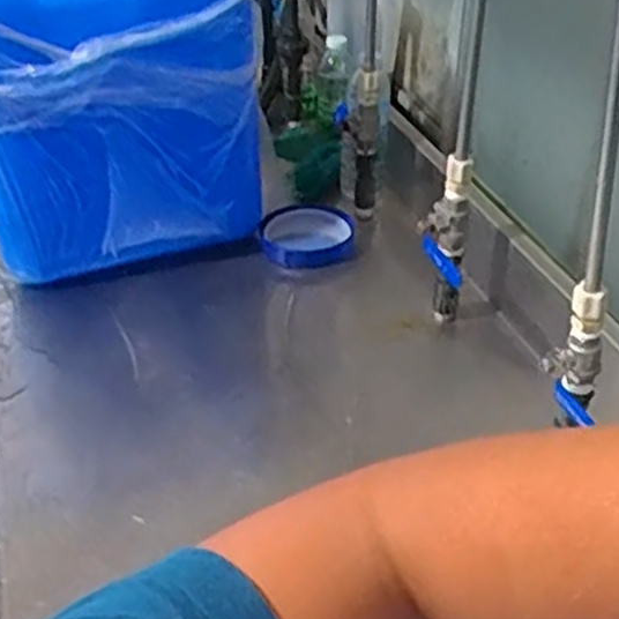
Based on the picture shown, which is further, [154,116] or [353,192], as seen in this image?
[353,192]

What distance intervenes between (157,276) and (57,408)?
0.766 ft

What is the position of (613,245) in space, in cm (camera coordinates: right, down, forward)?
(36.8, -7.7, 104.5)

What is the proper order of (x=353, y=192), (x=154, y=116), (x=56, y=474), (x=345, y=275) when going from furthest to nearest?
(x=353, y=192), (x=345, y=275), (x=154, y=116), (x=56, y=474)

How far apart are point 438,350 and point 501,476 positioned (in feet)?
2.545

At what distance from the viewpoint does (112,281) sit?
1.108m

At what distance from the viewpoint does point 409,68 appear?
1456 millimetres

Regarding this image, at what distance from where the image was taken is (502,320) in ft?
3.333

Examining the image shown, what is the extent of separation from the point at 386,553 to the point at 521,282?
82.4cm

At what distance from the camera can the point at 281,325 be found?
106.0cm

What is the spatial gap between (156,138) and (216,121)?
7.7 centimetres

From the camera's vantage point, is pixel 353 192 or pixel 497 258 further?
pixel 353 192

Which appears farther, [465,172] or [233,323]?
[233,323]

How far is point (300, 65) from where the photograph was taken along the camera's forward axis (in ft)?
4.813

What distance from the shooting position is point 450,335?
1.021 meters

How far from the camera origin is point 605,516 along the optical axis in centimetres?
23.5

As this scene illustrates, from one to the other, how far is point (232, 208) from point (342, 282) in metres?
0.170

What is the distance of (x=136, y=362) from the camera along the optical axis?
38.46 inches

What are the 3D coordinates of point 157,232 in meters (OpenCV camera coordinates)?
(-0.189, -0.096, 1.095)

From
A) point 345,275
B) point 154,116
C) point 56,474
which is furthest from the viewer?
point 345,275

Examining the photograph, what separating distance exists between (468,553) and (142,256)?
3.010 ft

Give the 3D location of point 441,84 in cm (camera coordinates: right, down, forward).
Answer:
(21.5, -36.5, 140.6)

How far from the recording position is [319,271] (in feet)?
3.702
